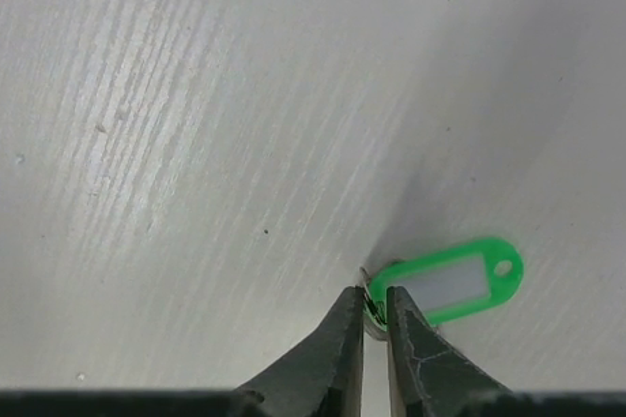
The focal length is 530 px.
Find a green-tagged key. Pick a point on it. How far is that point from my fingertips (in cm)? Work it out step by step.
Where the fingertips would meet: at (375, 296), depth ≈ 14.9 cm
Green-tagged key: at (448, 282), depth ≈ 16.1 cm
Forward = object depth - fingertip depth = 16.1 - 14.9 = 1.2 cm
Right of the fingertips ≈ 2.2 cm
Down from the fingertips ≈ -0.3 cm
Total distance = √(forward² + right² + down²) = √(1.2² + 2.2² + (-0.3)²) = 2.5 cm
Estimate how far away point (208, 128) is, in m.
0.14
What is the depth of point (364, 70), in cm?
14.0
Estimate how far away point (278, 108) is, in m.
0.14
